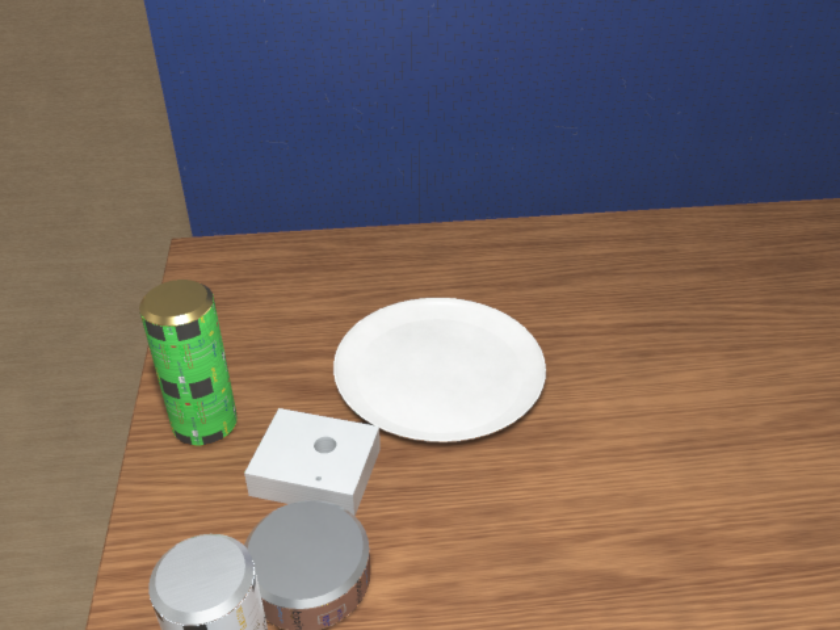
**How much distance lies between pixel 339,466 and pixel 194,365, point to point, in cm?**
13.1

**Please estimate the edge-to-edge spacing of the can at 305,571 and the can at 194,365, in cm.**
10.7

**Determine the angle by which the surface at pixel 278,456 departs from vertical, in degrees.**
90

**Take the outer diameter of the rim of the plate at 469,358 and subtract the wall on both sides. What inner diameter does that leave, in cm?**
18.3

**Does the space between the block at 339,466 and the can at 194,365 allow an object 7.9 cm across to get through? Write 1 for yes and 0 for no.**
0

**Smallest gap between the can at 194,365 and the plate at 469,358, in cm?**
8.6

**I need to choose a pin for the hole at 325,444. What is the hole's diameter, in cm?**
1.8

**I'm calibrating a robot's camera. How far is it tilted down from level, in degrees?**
39

